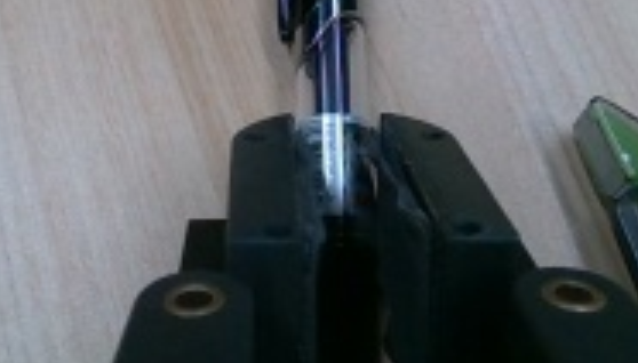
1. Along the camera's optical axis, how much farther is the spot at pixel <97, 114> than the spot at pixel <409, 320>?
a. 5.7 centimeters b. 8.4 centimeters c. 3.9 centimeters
c. 3.9 centimeters
